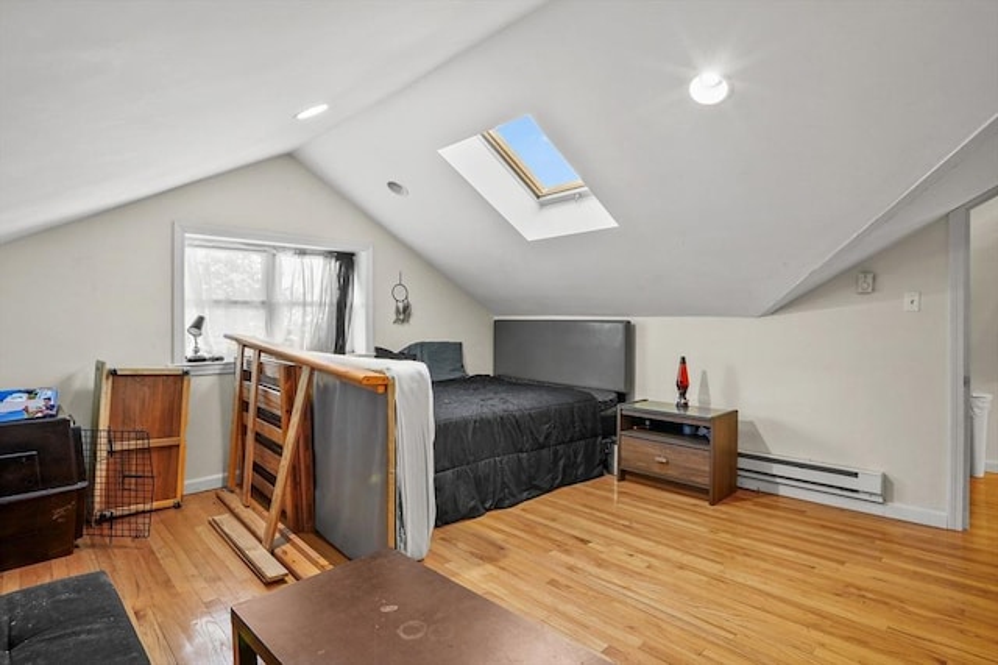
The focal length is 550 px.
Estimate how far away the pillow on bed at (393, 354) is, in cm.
475.8
